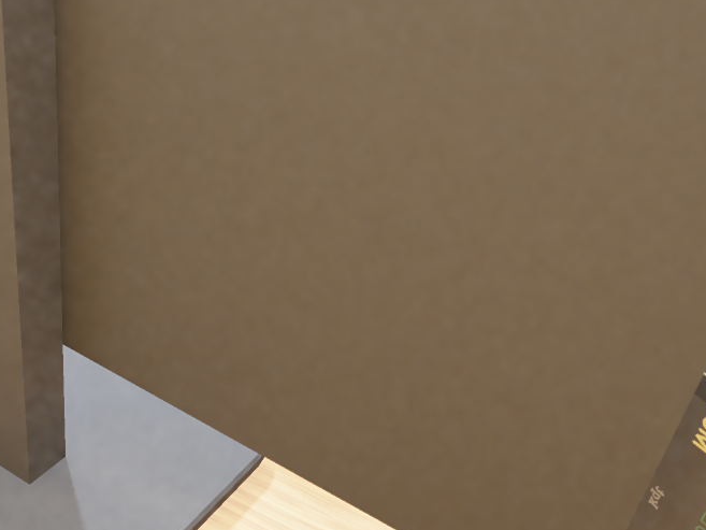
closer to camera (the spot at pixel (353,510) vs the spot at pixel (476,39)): the spot at pixel (476,39)
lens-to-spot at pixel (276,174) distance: 12.3in
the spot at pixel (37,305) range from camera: 15.4in
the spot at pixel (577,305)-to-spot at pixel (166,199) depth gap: 2.8in
